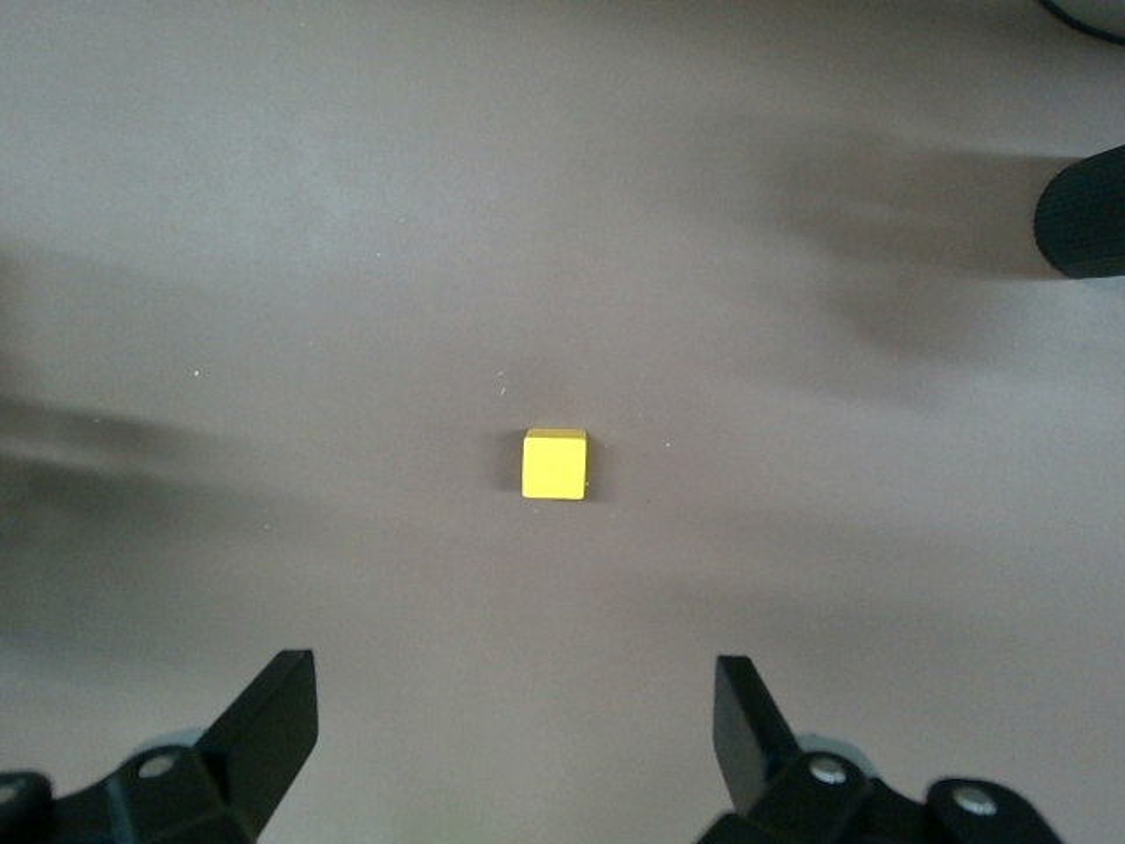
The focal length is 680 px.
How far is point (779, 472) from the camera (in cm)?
58.1
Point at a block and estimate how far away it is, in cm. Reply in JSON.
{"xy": [554, 463], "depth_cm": 53.6}
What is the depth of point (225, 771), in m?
0.113
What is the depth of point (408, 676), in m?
0.616
